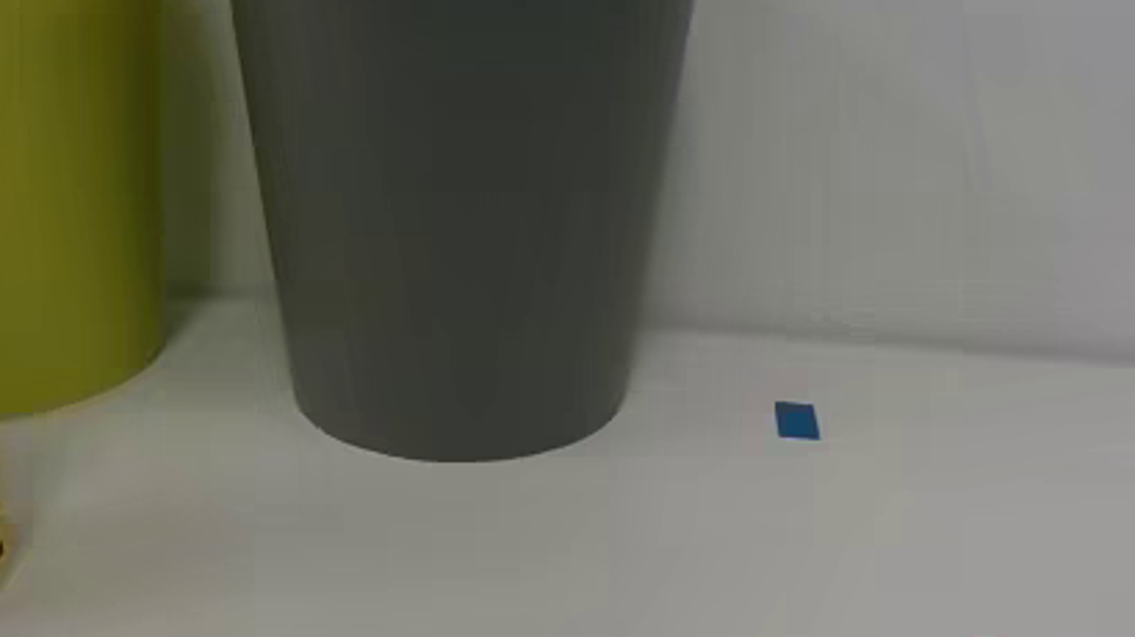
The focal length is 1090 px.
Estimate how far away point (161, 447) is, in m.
0.462
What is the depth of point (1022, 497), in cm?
46.0
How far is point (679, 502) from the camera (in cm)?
44.0
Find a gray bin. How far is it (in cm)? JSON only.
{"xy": [460, 145], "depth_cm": 39.9}
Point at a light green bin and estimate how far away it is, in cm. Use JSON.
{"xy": [29, 123], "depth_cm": 43.0}
